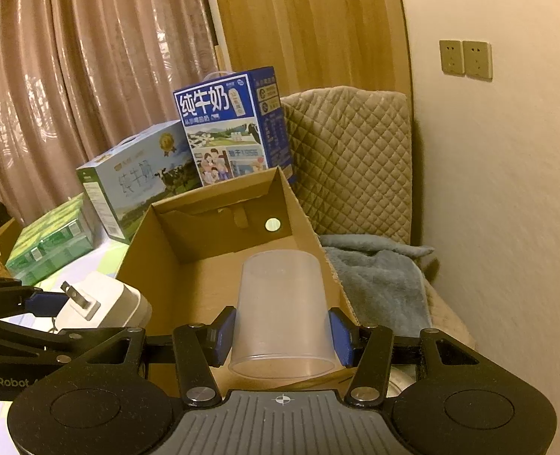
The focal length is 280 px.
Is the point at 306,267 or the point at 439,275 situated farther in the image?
the point at 439,275

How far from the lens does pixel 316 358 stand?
0.107 m

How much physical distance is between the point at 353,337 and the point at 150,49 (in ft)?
5.202

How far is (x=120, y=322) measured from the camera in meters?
0.143

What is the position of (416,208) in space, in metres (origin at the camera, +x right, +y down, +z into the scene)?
(0.465, -0.071, 0.877)

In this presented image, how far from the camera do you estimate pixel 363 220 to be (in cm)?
78.2

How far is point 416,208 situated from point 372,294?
41.8 cm

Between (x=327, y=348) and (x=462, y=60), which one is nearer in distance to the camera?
(x=327, y=348)

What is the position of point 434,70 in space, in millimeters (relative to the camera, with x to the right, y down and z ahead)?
(403, -422, 573)

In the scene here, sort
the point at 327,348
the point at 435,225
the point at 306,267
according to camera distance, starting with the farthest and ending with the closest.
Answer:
1. the point at 435,225
2. the point at 306,267
3. the point at 327,348

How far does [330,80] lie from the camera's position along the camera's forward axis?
2.134 feet

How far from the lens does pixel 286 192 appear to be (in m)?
0.406

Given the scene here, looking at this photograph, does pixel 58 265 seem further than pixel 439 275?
No

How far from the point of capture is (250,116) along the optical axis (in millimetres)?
517

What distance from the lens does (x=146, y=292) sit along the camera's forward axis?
1.046 ft

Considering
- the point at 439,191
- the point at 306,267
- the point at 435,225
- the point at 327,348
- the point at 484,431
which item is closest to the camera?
the point at 484,431

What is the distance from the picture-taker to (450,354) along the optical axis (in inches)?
2.80

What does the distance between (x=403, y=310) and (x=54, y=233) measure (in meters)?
0.876

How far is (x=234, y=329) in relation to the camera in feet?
0.388

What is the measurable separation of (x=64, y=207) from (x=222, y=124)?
53.7 centimetres

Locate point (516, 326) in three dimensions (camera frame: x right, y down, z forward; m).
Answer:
(0.586, 0.231, 0.475)

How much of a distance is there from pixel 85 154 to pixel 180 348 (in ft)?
5.599

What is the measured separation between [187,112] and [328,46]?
0.387m
